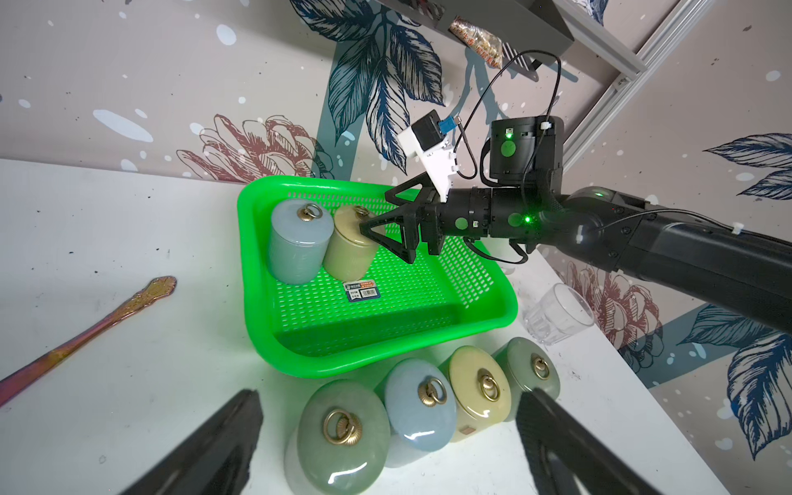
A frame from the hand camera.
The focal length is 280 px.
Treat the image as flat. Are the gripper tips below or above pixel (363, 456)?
above
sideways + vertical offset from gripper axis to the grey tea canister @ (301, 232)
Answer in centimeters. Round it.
left by 11 centimeters, down by 6 centimeters
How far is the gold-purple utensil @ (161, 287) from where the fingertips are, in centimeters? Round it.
36 centimeters
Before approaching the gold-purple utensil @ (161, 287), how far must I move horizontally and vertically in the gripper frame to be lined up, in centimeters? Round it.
left by 27 centimeters, down by 10 centimeters
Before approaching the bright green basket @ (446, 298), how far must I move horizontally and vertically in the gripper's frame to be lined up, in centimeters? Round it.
right by 10 centimeters, down by 22 centimeters
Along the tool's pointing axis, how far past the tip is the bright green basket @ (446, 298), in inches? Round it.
14 inches
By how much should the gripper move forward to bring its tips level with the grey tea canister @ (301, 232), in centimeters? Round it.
25 centimeters
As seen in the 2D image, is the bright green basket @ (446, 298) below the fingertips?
no
